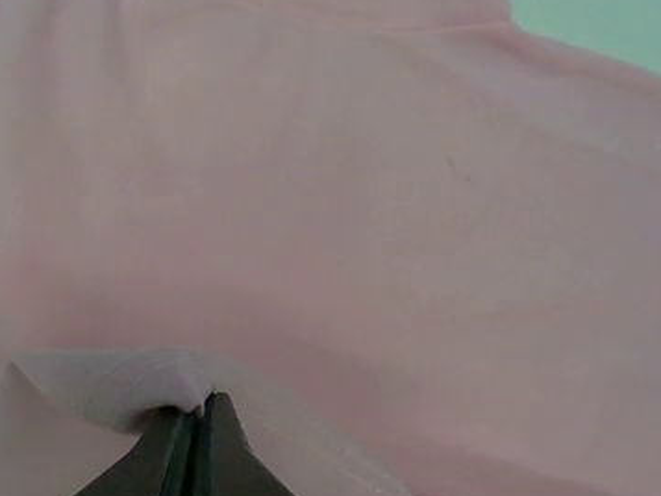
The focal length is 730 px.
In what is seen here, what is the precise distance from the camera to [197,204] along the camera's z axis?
27.2 centimetres

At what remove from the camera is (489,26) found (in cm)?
33.0

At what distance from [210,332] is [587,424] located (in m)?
0.17

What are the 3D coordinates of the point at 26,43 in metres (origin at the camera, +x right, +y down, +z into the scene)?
(-0.108, -0.073, 0.254)

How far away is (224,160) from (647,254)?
0.20 metres

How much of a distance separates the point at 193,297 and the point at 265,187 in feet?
0.17

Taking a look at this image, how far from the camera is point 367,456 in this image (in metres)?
0.29

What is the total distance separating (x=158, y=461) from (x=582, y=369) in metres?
0.27

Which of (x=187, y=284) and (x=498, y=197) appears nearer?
(x=187, y=284)

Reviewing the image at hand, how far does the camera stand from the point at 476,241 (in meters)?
0.32

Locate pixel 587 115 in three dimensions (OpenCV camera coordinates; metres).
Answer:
(0.112, -0.057, 0.344)

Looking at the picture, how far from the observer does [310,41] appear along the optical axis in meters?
0.30

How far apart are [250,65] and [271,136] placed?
28mm

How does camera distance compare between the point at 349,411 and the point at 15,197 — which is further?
the point at 349,411

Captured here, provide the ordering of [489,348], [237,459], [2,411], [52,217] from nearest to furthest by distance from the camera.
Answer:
[237,459] < [2,411] < [52,217] < [489,348]

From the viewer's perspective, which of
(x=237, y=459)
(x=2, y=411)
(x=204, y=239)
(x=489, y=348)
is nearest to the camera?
(x=237, y=459)

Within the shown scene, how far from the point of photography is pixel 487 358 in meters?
0.31

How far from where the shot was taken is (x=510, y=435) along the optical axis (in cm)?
31.5

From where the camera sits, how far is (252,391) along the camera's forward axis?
0.27m

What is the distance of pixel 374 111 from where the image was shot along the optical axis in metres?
0.30

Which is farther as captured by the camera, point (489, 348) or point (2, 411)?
point (489, 348)

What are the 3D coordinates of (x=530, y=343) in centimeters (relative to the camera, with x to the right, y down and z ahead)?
(8.4, 4.1, 32.0)

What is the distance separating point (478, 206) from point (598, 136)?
0.230ft
